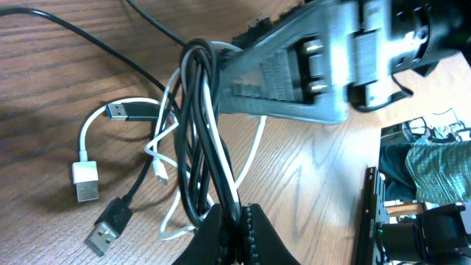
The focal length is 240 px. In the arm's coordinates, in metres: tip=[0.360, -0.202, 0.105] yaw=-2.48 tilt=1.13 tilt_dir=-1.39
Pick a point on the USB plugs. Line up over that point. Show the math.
USB plugs: at (89, 185)
Going straight down, the gripper lands at: (123, 232)
Error right in the picture ≈ -0.030 m
Error up in the picture ≈ 0.028 m
Picture right, in the arm's axes = (cos(yaw), sin(yaw)) = (cos(-2.48), sin(-2.48)) = (-0.789, -0.614)
Picture up, in the arm's axes = (-sin(yaw), cos(yaw)) = (0.614, -0.789)
Move = error right × picture right + error up × picture up = -0.030 × (-0.789, -0.614) + 0.028 × (0.614, -0.789) = (0.041, -0.004) m
Goal = tip + move = (0.360, -0.202) + (0.041, -0.004) = (0.401, -0.206) m
Distance to move = √(0.041² + (-0.004)²) = 0.041 m
Lined up before the move (within 0.02 m)? 0.041 ≥ 0.02, so no
